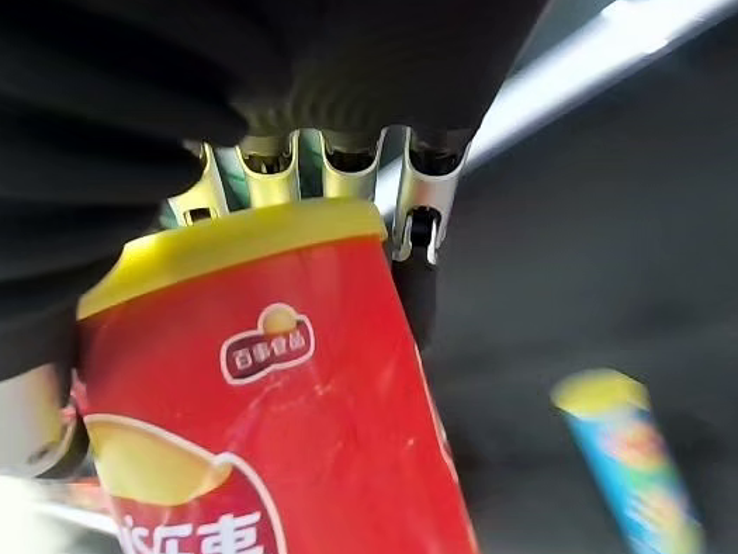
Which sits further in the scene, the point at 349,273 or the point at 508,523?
the point at 508,523

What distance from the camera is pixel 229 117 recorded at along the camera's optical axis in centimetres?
6.7

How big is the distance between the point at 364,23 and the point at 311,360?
6.5 cm

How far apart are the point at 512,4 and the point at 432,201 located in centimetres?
6.8

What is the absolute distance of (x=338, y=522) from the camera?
0.098 metres

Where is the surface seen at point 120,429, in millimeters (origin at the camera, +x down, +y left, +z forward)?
(30, 49, 84)

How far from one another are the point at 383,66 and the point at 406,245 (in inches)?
2.65

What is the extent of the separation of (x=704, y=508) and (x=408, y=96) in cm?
55.8

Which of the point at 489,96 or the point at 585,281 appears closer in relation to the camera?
the point at 489,96

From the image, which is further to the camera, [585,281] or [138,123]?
[585,281]

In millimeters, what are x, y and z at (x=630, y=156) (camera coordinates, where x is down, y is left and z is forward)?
(-133, -289, 516)

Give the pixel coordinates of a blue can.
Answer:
(631,477)

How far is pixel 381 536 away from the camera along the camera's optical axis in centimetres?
10.2

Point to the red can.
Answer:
[273, 442]

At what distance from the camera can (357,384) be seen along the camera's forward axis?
10.2 centimetres

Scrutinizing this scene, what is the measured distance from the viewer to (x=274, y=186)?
0.432 feet

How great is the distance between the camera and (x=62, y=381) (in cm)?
7.4

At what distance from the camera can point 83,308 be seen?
3.27 inches

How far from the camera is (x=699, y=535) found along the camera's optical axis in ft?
1.408
